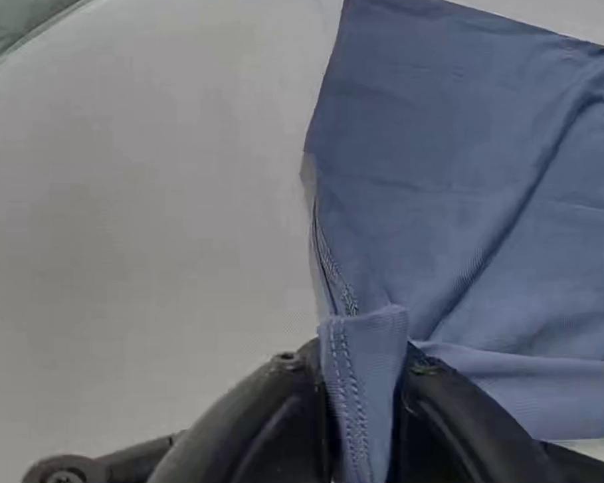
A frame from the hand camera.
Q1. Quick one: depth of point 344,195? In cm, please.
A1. 21 centimeters

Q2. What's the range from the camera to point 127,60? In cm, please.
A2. 30 centimeters

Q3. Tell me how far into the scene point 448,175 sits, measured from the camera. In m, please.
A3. 0.22 meters

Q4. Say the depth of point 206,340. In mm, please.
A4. 172 millimeters

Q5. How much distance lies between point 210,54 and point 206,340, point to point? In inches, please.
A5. 10 inches

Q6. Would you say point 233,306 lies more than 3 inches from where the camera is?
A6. yes

